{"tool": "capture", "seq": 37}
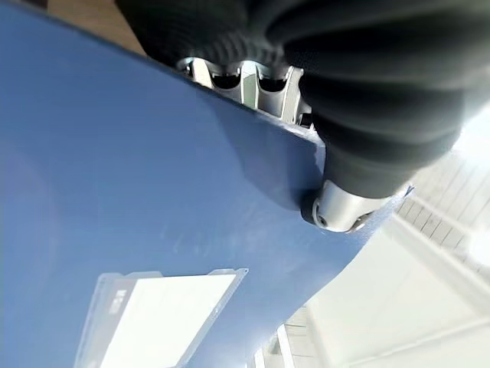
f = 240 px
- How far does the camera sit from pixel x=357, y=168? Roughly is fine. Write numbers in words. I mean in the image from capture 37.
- seven centimetres
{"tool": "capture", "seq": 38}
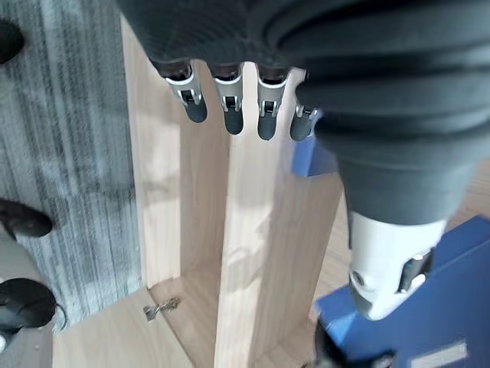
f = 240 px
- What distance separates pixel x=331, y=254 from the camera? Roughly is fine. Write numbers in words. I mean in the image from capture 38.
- sixty-one centimetres
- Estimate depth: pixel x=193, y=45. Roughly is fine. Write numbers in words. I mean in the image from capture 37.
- seven centimetres
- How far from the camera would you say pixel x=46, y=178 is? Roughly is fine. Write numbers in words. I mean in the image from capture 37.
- six centimetres
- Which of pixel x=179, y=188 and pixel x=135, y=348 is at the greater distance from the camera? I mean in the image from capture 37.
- pixel x=135, y=348
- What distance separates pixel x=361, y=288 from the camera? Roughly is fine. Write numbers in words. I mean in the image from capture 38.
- eight centimetres
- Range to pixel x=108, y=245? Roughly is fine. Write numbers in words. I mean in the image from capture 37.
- eight centimetres
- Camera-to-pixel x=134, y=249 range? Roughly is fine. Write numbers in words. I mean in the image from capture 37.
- nine centimetres
